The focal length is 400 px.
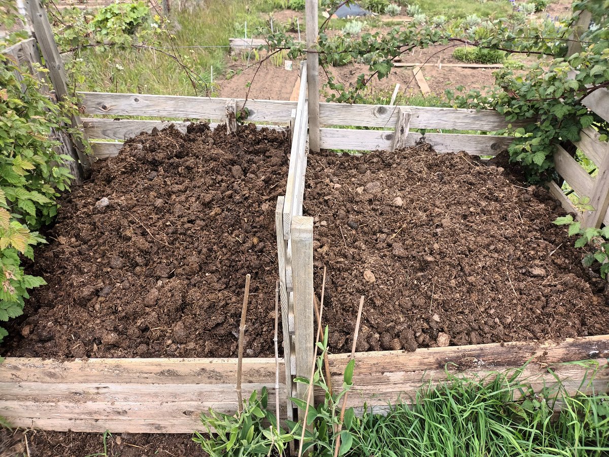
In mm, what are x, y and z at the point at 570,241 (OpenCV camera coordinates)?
(1870, 94, 2838)

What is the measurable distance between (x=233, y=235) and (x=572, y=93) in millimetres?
2624

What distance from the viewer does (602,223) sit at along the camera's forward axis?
2746mm

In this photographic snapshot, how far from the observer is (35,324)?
7.80 ft

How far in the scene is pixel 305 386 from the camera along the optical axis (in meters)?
1.95

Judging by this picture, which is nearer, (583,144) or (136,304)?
(136,304)

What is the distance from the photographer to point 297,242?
150 cm

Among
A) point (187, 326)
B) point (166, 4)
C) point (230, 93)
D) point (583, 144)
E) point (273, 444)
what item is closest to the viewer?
point (273, 444)

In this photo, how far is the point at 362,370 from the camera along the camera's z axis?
6.81ft

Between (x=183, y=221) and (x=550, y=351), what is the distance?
2.42 metres

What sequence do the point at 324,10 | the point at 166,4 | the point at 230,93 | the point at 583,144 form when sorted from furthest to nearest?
the point at 324,10 → the point at 166,4 → the point at 230,93 → the point at 583,144

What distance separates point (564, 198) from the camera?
124 inches

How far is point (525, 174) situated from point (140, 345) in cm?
323

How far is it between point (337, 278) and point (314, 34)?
1.88m

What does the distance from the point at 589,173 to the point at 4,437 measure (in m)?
4.31

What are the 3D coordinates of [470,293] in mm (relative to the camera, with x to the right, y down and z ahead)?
(1033, 402, 2510)

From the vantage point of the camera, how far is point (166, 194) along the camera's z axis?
318cm

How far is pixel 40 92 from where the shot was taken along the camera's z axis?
120 inches

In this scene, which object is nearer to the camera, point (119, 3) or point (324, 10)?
point (119, 3)

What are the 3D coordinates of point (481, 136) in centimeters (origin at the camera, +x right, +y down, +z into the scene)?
(155, -80, 353)

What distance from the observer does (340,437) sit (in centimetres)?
185

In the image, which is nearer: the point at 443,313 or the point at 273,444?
the point at 273,444

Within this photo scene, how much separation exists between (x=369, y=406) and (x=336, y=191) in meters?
1.65
